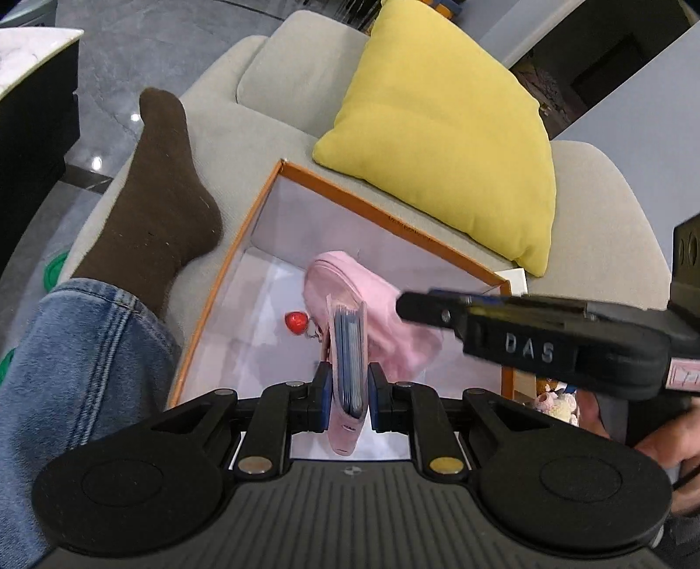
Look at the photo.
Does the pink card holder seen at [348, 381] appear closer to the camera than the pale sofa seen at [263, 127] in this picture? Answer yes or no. Yes
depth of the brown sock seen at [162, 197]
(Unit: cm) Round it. Estimated at 24cm.
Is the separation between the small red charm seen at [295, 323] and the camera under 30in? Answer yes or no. Yes
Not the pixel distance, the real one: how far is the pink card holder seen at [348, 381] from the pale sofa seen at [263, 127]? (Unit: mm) Around 406mm.
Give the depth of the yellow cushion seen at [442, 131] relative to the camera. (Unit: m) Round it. Roughly 0.42m.
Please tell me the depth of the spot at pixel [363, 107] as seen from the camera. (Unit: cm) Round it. Estimated at 39cm.
